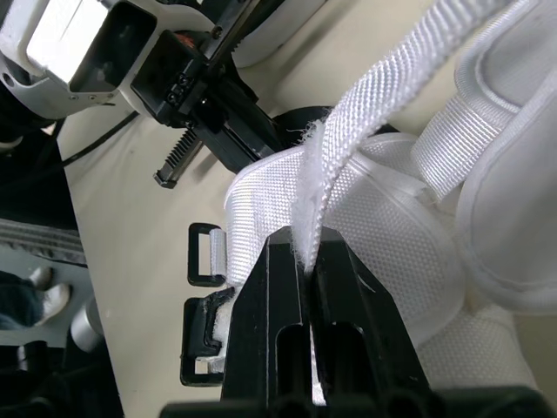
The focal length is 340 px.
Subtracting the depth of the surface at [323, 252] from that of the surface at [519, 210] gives 1.3 inches.
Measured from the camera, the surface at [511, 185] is 4.2 inches away.
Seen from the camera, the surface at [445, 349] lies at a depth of 3.7 inches.
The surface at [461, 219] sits 4.2 inches from the camera.
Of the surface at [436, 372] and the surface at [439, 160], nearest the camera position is the surface at [436, 372].
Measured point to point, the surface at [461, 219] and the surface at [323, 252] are 2.3 inches apart.
